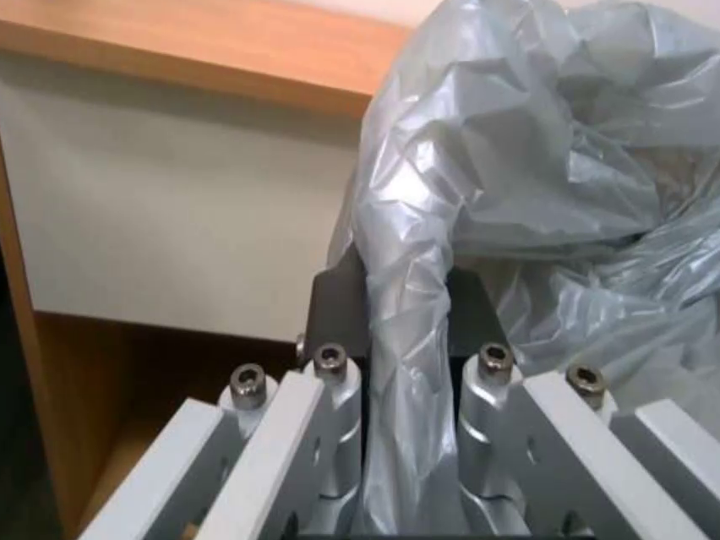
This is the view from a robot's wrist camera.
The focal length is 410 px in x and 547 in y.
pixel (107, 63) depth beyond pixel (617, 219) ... 2.4 in
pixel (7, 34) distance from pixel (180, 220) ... 4.4 in
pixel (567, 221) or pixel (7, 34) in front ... pixel (567, 221)
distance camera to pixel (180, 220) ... 10.5 in
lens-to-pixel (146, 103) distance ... 9.2 in
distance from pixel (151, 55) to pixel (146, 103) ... 1.1 in
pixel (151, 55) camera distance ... 8.4 in
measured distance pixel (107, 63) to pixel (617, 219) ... 9.7 in
